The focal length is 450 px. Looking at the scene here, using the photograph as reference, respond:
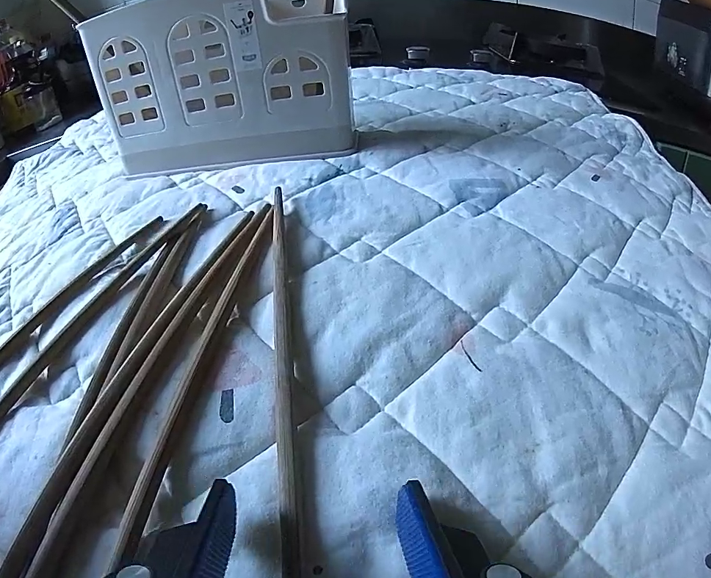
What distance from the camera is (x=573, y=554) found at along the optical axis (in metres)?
0.10

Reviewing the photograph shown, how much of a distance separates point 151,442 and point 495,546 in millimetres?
117

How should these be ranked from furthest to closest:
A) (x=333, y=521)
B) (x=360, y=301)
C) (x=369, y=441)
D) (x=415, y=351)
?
(x=360, y=301) → (x=415, y=351) → (x=369, y=441) → (x=333, y=521)

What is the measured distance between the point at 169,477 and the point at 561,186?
0.936ft

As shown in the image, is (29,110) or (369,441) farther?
(29,110)

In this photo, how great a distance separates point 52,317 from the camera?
19.8 centimetres

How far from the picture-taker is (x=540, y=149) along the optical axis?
0.33 metres

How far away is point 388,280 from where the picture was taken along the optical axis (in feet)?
0.67

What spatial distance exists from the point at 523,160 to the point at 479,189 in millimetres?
71

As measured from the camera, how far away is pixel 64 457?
12.4cm

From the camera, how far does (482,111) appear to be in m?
0.41

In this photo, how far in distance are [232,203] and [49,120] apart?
788 mm

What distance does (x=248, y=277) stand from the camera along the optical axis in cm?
20.9

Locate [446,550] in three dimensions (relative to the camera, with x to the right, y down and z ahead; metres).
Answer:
(0.020, 0.052, 0.080)

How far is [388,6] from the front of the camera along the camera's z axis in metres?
0.94

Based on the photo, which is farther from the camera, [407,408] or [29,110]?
[29,110]

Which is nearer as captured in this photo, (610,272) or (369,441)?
(369,441)

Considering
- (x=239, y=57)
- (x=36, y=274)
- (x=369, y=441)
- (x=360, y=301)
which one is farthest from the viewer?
(x=239, y=57)

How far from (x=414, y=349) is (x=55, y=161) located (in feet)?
1.60

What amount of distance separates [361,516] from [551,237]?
0.596 ft

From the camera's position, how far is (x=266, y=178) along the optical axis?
0.974ft

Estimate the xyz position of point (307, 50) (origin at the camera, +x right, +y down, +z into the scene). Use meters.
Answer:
(-0.027, -0.162, 0.273)

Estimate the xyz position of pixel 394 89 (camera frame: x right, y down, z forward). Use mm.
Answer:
(46, -224, 471)
